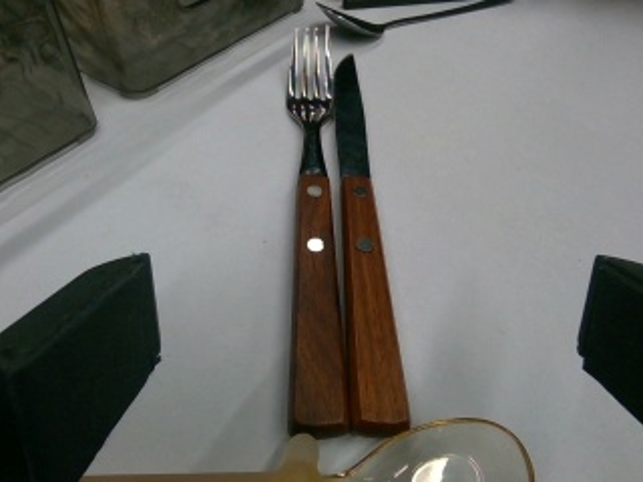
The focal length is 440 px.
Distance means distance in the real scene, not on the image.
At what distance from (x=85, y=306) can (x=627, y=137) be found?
0.27 m

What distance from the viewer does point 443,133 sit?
0.22m

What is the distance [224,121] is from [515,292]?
5.87 inches

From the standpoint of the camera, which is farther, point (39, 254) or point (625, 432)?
point (39, 254)

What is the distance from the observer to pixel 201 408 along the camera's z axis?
12.4 centimetres

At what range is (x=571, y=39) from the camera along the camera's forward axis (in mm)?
303

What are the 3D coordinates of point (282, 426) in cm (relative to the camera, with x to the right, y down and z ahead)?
(-1.1, 5.2, 12.3)

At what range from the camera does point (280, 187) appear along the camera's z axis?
18.3cm

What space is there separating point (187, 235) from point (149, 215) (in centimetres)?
1.8

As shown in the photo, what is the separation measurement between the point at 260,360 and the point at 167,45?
16.1cm

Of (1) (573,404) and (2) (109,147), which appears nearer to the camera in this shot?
(1) (573,404)

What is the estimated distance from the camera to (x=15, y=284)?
0.476ft

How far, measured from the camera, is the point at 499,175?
200mm

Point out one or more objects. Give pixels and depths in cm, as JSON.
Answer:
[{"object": "wooden-handled fork", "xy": [316, 262], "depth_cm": 14.7}]

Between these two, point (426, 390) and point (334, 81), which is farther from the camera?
point (334, 81)

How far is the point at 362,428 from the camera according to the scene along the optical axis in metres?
0.12

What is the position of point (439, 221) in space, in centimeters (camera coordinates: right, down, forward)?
(4.8, -0.8, 17.8)

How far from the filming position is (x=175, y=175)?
0.18 metres
